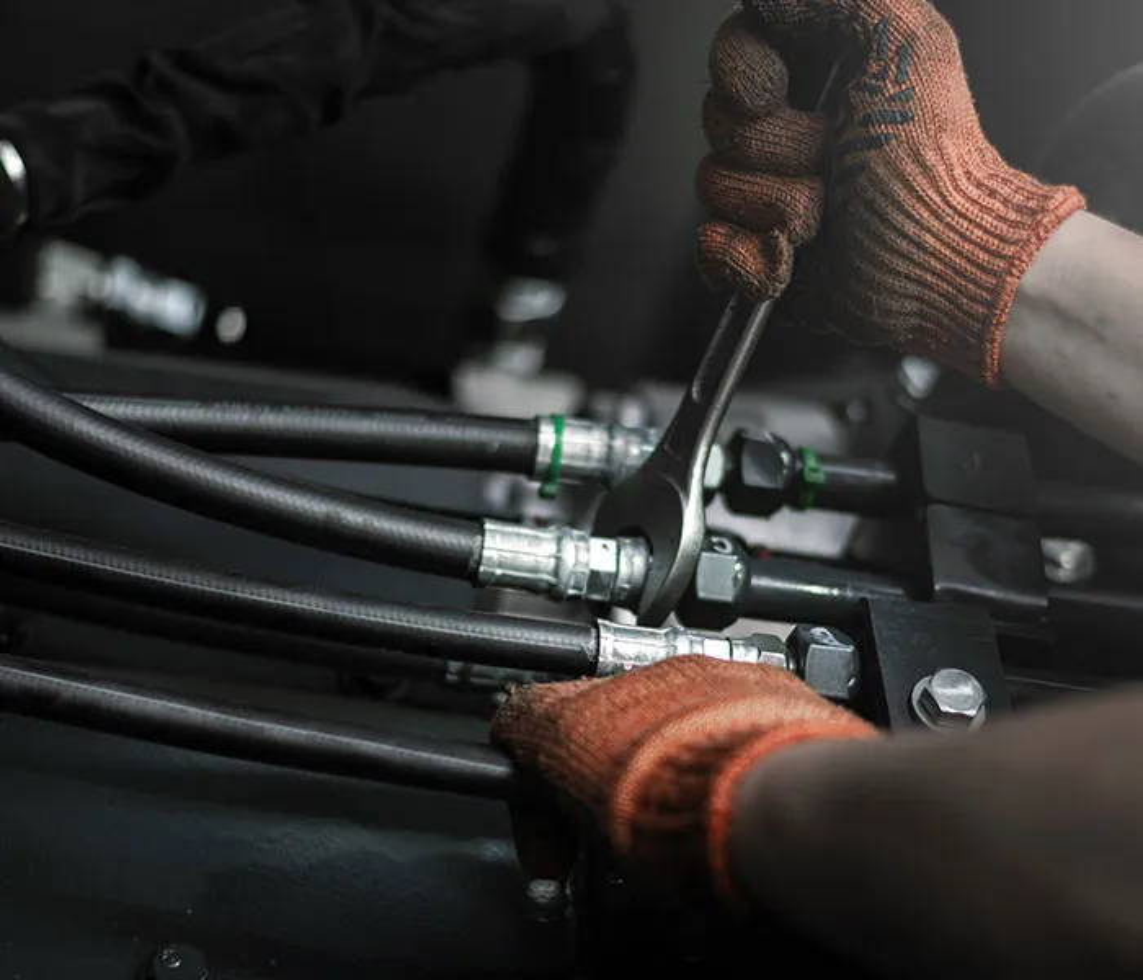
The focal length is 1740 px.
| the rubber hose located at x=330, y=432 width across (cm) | 1.9 |
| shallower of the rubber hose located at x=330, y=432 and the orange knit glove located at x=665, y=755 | orange knit glove |
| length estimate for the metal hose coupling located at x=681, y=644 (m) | 0.066 |
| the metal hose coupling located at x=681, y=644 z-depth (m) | 0.614 |
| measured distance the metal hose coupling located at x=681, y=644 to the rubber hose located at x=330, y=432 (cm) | 16.6 |
